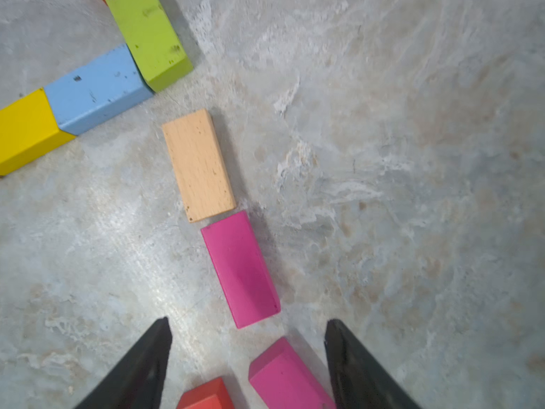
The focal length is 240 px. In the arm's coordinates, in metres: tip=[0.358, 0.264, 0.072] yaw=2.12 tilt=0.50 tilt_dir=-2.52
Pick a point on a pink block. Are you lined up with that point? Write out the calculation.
Pink block: pixel (246, 283)
Going straight down, the gripper lands at: (256, 292)
Offset right in the picture ≈ -0.005 m
Offset up in the picture ≈ 0.005 m
Picture right, in the arm's axes = (cos(yaw), sin(yaw)) = (cos(2.12), sin(2.12)) = (-0.522, 0.853)
Picture up, in the arm's axes = (-sin(yaw), cos(yaw)) = (-0.853, -0.522)
Move = offset right · picture right + offset up · picture up = -0.005 · (-0.522, 0.853) + 0.005 · (-0.853, -0.522) = (-0.002, -0.007) m
New position = tip + move = (0.358, 0.264) + (-0.002, -0.007) = (0.356, 0.257) m
Length of the move = √((-0.002)² + (-0.007)²) = 0.007 m
Lined up (within 0.02 m)? 0.007 < 0.02, so yes
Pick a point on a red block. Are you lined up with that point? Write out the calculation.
Red block: pixel (216, 393)
Going straight down, the gripper lands at: (256, 292)
Offset right in the picture ≈ -0.023 m
Offset up in the picture ≈ -0.057 m
Picture right, in the arm's axes = (cos(yaw), sin(yaw)) = (cos(2.12), sin(2.12)) = (-0.522, 0.853)
Picture up, in the arm's axes = (-sin(yaw), cos(yaw)) = (-0.853, -0.522)
Move = offset right · picture right + offset up · picture up = -0.023 · (-0.522, 0.853) + (-0.057) · (-0.853, -0.522) = (0.061, 0.010) m
New position = tip + move = (0.358, 0.264) + (0.061, 0.010) = (0.419, 0.274) m
Length of the move = √(0.061² + 0.010²) = 0.062 m
Lined up (within 0.02 m)? 0.062 ≥ 0.02, so no
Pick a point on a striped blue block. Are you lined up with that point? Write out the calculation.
Striped blue block: pixel (103, 88)
Going straight down, the gripper lands at: (256, 292)
Offset right in the picture ≈ -0.097 m
Offset up in the picture ≈ 0.116 m
Picture right, in the arm's axes = (cos(yaw), sin(yaw)) = (cos(2.12), sin(2.12)) = (-0.522, 0.853)
Picture up, in the arm's axes = (-sin(yaw), cos(yaw)) = (-0.853, -0.522)
Move = offset right · picture right + offset up · picture up = -0.097 · (-0.522, 0.853) + 0.116 · (-0.853, -0.522) = (-0.048, -0.143) m
New position = tip + move = (0.358, 0.264) + (-0.048, -0.143) = (0.310, 0.121) m
Length of the move = √((-0.048)² + (-0.143)²) = 0.151 m
Lined up (within 0.02 m)? 0.151 ≥ 0.02, so no
